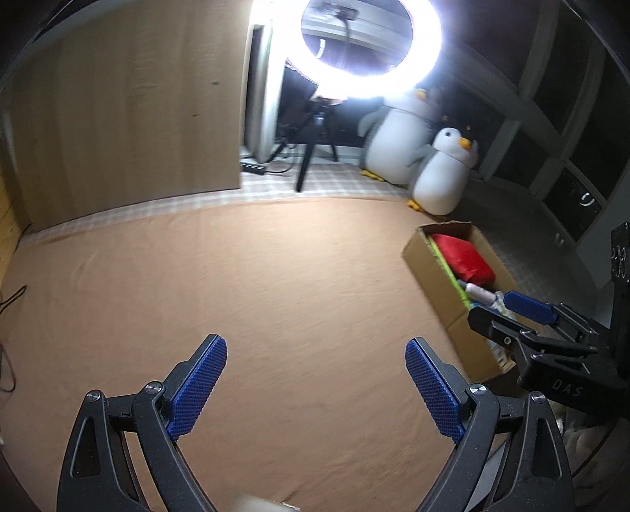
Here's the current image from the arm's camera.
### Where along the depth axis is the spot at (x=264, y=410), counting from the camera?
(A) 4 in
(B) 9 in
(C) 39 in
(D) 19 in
B

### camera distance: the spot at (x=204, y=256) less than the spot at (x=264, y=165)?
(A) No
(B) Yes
B

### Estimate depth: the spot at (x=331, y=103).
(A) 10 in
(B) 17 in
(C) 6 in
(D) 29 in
B

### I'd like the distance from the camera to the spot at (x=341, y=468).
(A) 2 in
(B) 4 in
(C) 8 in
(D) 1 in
C

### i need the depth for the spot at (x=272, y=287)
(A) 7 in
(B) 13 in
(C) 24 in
B

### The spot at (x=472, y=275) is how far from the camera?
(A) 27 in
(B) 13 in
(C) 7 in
B

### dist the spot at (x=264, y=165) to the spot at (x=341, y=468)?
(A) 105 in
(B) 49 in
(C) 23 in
C

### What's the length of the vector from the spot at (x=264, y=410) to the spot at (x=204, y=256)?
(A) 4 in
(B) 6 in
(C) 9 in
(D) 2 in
C

